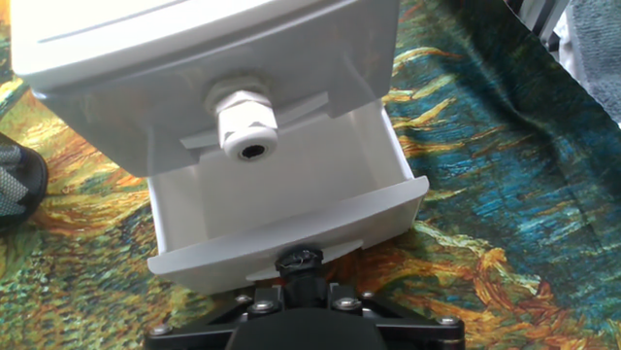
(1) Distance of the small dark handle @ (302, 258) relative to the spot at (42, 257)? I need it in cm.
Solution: 26.3 cm.
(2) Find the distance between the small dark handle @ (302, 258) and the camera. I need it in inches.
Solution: 7.6 in.
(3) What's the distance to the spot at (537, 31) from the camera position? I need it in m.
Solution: 0.329 m.
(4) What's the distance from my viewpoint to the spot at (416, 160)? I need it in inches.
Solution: 14.1 in.
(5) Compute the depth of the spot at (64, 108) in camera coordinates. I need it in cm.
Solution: 20.0 cm.
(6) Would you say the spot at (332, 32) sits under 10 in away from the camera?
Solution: Yep.
